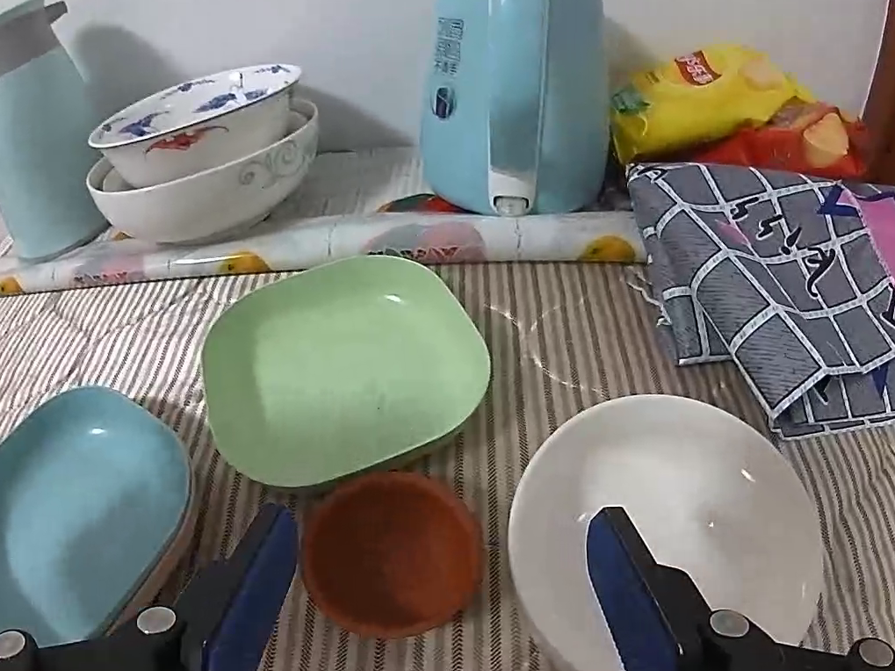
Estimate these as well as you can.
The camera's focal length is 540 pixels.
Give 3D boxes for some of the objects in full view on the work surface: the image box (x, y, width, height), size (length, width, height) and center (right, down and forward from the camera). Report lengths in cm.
- brown bowl: [301, 473, 183, 166], [7.0, 6.6, 2.6], [-2.2, 9.3, 20.7] cm

